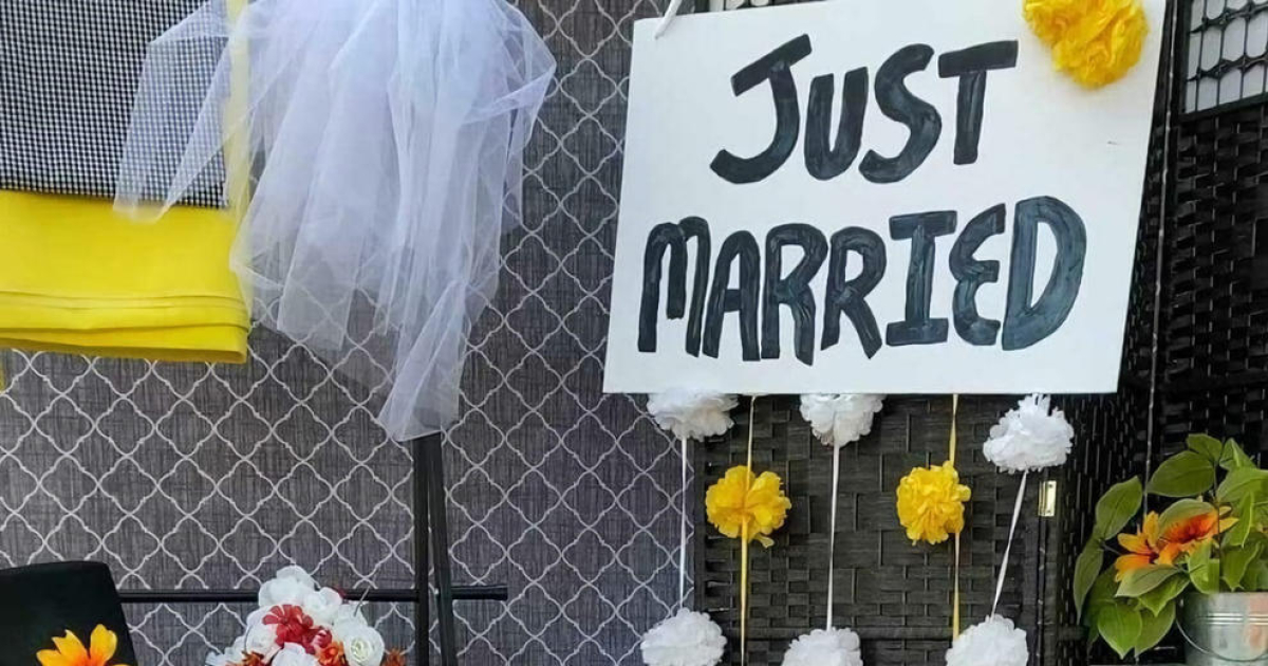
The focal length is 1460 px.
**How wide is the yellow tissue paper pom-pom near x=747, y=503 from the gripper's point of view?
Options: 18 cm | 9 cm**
9 cm

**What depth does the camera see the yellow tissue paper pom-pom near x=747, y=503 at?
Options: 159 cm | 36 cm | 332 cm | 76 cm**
159 cm

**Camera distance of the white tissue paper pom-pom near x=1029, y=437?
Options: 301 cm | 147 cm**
147 cm

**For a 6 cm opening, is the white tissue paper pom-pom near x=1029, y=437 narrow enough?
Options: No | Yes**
No

